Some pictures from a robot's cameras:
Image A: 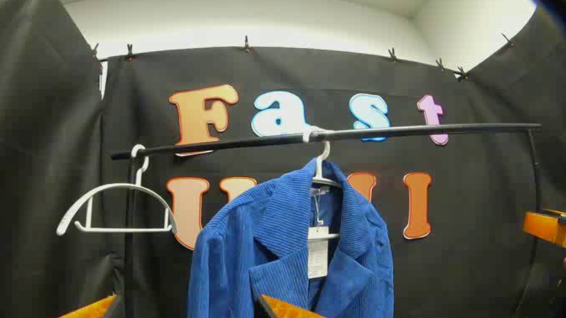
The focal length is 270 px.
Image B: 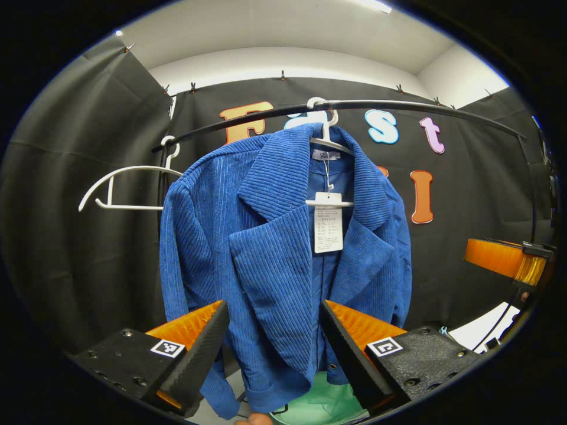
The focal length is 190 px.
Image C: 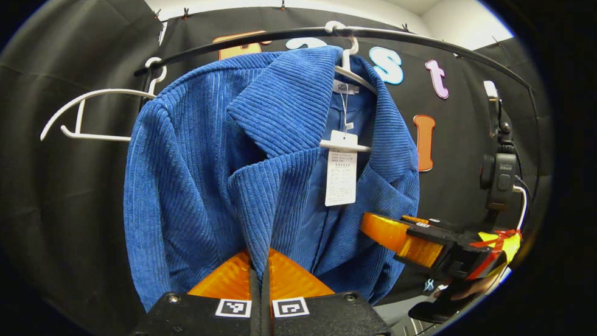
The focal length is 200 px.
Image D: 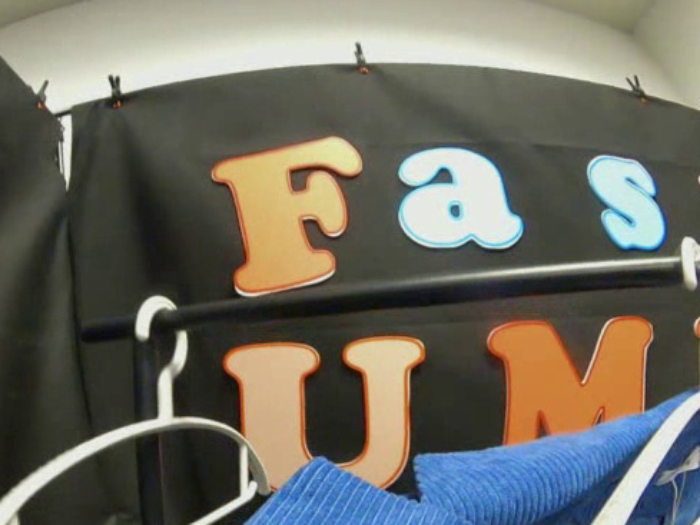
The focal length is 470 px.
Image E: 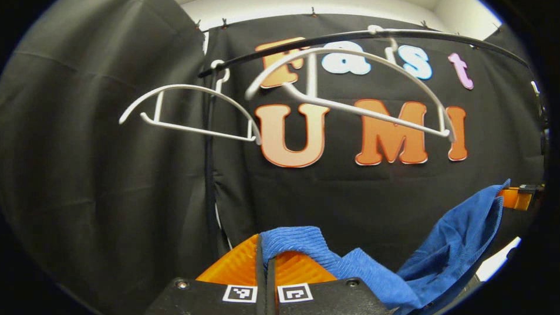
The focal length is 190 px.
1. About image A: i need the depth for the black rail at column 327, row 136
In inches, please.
Approx. 18 inches.
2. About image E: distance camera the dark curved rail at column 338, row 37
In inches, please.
Approx. 10 inches.
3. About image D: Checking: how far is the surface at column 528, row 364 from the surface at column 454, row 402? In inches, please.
Approx. 6 inches.
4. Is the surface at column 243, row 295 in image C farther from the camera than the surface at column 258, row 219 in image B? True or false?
False.
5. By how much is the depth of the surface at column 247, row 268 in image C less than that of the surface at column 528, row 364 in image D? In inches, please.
25 inches.
